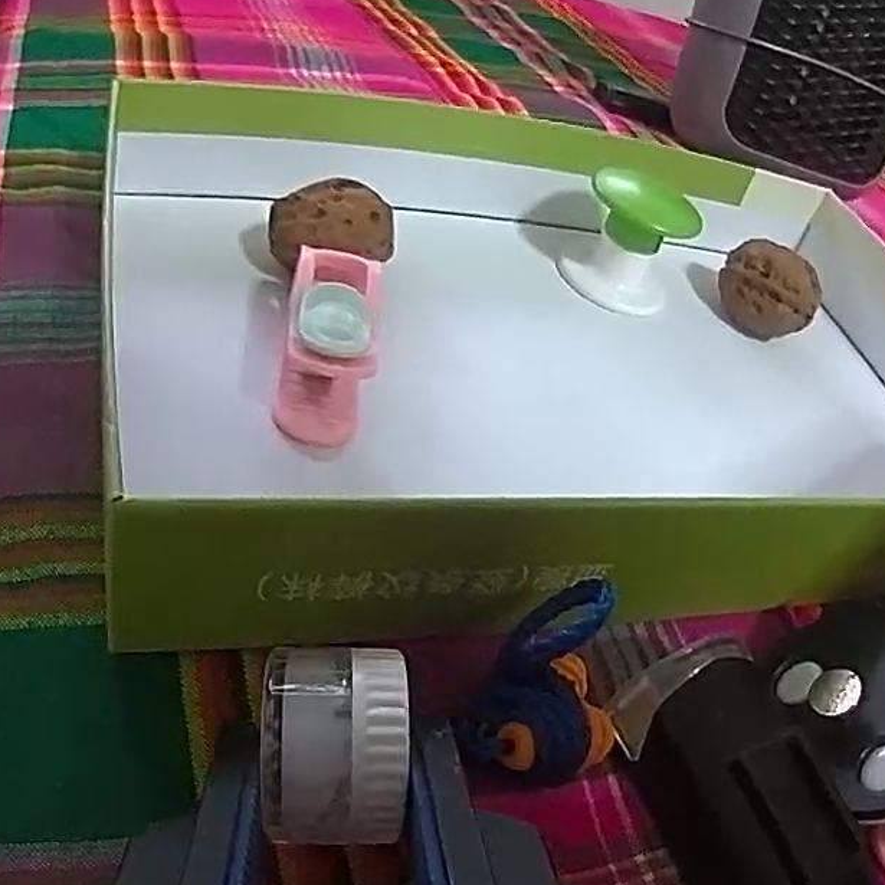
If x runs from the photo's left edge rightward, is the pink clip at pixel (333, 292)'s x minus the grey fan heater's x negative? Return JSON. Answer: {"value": "yes"}
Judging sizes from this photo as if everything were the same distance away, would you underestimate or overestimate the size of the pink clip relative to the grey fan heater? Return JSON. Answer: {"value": "overestimate"}
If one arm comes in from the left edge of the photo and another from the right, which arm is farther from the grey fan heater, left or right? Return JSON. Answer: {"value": "left"}
